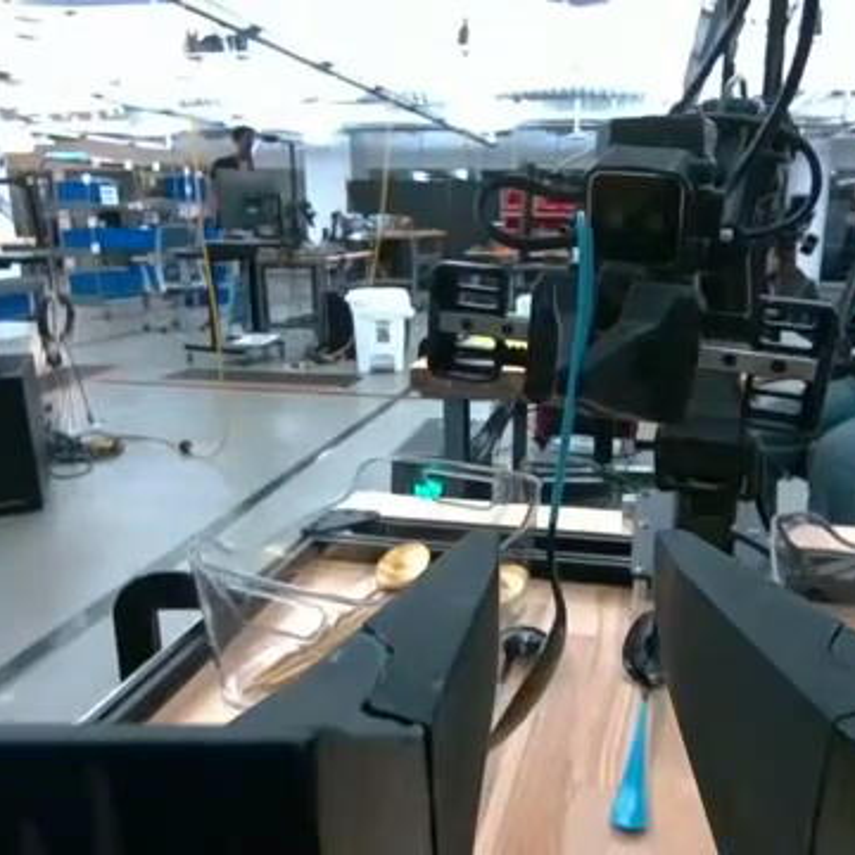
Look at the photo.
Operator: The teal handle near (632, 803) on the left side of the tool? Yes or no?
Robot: no
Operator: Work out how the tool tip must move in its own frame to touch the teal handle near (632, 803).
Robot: right: 56 mm, then down: 286 mm, then forward: 236 mm
